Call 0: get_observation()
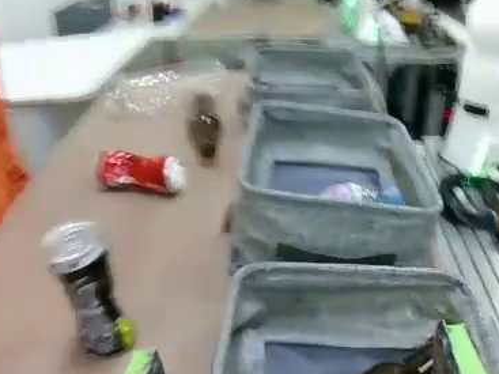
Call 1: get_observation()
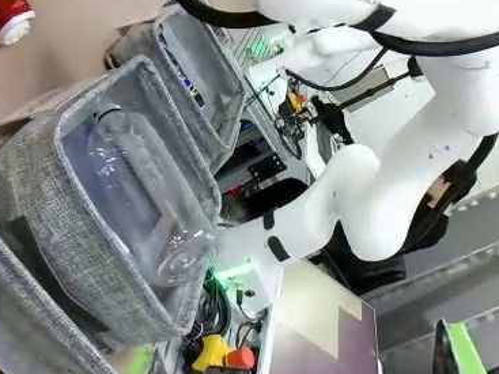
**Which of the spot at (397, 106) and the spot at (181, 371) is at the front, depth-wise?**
spot at (181, 371)

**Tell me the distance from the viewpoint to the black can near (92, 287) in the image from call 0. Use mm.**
399

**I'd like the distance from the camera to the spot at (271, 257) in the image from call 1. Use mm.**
951

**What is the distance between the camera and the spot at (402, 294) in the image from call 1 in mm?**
3515

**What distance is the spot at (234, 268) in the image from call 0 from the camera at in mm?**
544

